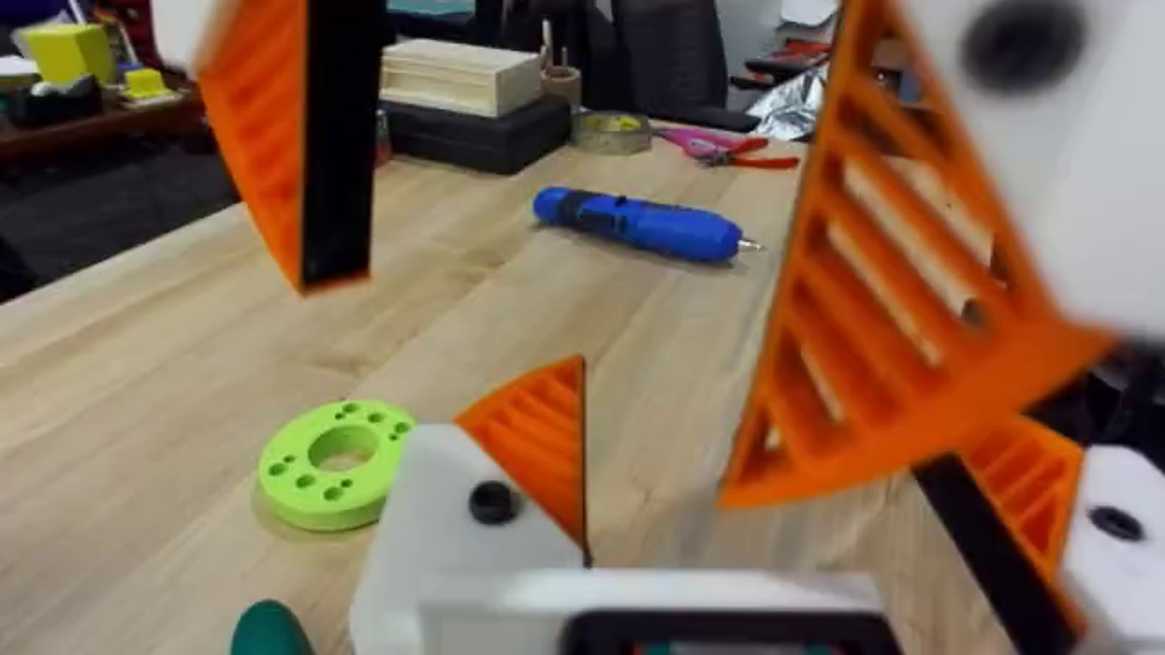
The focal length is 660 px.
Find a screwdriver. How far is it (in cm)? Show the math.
Location: (638, 224)
Edge pixels: (531, 207), (759, 246)
Apparent span = √((759 - 531)² + (246 - 207)²) = 231 px
Actual span ≈ 22.5 cm
Distance = focal length × actual span / apparent span = 660 × 22.5 / 231 = 64.3 cm
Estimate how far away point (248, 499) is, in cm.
36.4
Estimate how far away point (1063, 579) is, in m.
0.163
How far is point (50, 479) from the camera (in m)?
0.371
